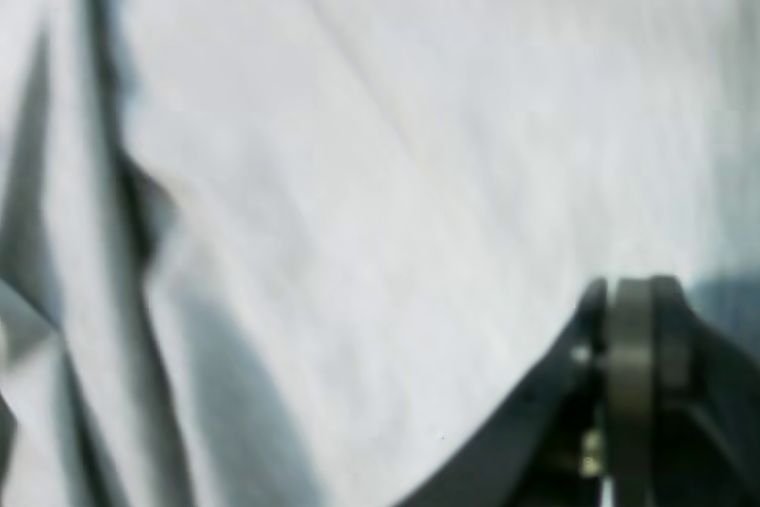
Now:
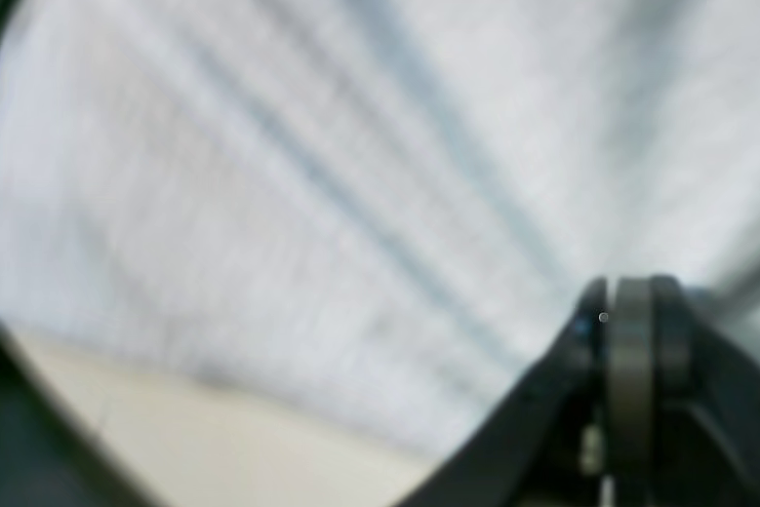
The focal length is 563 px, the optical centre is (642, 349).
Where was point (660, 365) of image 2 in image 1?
on the gripper
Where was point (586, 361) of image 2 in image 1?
on the gripper
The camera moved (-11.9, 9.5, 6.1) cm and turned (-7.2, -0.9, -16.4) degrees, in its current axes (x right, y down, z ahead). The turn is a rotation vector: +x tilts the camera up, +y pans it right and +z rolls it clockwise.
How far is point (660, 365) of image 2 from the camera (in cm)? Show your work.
In image 1: it moves with the camera, so can't triangulate
Depth ≈ 9.1 cm
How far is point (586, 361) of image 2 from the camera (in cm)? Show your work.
In image 1: it moves with the camera, so can't triangulate
Depth ≈ 9.3 cm
